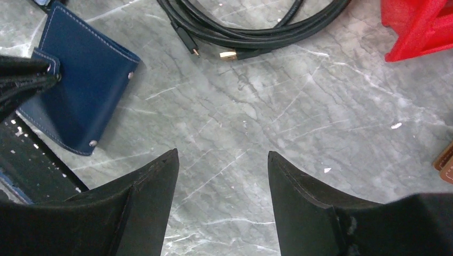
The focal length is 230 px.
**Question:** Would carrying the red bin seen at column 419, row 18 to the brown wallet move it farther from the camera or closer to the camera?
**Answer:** farther

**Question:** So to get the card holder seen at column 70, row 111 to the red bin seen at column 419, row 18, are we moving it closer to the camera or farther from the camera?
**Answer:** closer

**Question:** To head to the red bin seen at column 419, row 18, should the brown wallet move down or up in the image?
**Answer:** up

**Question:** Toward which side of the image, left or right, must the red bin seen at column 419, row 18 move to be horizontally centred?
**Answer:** left

